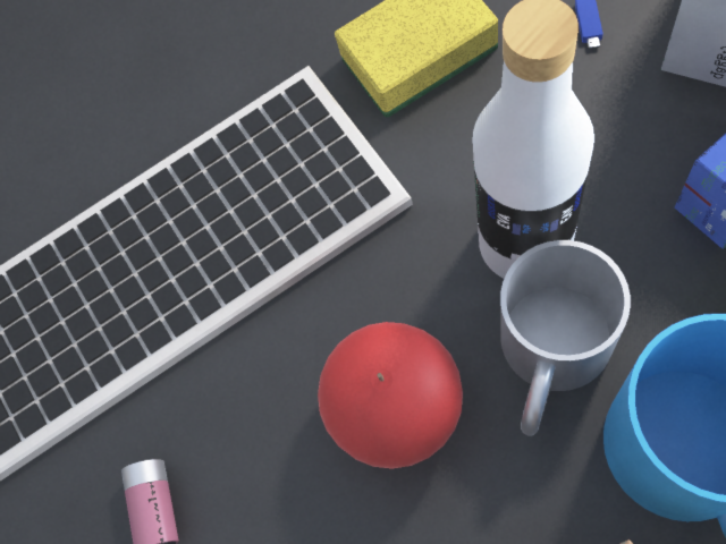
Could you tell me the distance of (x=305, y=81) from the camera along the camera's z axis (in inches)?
24.43

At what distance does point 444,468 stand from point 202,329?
17.7 cm

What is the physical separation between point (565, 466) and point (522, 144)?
21.0cm

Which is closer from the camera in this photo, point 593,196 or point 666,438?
point 666,438

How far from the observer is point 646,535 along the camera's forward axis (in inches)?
19.69

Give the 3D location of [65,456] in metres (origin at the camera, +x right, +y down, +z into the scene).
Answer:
(-0.192, 0.119, 0.567)

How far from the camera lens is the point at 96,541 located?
54.5cm

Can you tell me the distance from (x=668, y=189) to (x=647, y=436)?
162 mm

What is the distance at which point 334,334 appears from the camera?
0.568 m

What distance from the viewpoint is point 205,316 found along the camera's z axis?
568mm

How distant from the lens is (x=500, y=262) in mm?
540

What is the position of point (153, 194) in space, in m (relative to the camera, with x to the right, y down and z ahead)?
(-0.144, -0.054, 0.607)

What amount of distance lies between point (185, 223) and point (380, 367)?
19.3 centimetres

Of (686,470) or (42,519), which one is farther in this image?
(42,519)

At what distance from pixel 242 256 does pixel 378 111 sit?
14.3 cm

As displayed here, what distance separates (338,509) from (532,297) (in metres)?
0.177

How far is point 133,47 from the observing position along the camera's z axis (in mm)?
670

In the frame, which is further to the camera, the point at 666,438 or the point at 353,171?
the point at 353,171

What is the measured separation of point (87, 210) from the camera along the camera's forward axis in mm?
611

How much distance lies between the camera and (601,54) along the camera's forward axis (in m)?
0.609

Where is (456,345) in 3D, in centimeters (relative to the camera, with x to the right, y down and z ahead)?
(5.9, 4.6, 55.4)
